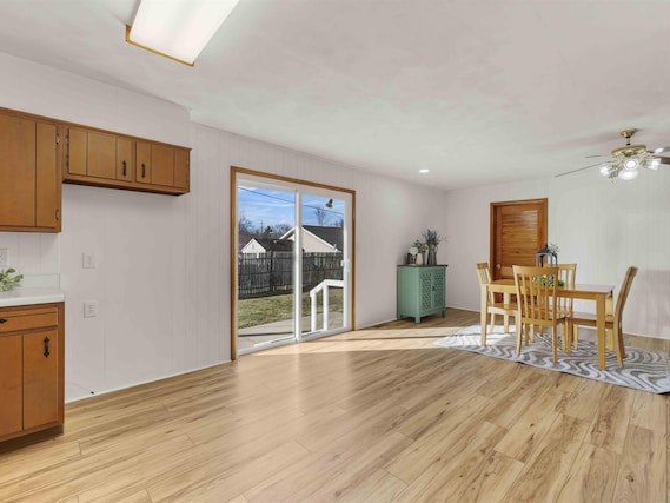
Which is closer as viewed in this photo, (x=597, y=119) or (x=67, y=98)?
(x=67, y=98)

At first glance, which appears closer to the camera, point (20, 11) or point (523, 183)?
point (20, 11)

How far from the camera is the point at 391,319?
582cm

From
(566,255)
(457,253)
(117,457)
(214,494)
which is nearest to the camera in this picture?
(214,494)

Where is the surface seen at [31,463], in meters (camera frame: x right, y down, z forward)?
(-1.74, 1.22, 2.04)

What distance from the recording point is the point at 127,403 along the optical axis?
2.77 m

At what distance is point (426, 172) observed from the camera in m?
5.47

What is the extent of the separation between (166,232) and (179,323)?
0.88m

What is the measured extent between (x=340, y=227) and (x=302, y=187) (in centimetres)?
94

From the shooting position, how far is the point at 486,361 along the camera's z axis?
3736mm

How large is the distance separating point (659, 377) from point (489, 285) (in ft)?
5.79

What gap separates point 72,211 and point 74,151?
0.49 meters

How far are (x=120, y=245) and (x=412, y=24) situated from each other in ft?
9.22

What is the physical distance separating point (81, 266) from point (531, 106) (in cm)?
397

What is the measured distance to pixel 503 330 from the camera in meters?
5.04

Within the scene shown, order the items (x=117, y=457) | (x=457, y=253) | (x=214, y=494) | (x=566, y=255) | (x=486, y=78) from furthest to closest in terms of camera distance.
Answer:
(x=457, y=253), (x=566, y=255), (x=486, y=78), (x=117, y=457), (x=214, y=494)

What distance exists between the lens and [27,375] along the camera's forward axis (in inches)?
86.2

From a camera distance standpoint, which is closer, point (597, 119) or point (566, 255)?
point (597, 119)

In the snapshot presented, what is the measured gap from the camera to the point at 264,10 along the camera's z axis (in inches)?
71.3

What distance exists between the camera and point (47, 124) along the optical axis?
97.7 inches

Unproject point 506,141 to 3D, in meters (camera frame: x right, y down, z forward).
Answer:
(1.97, -1.25, 3.91)

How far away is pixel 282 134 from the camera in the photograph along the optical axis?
12.4ft

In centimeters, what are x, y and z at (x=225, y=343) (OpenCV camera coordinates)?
(-117, 99, 376)
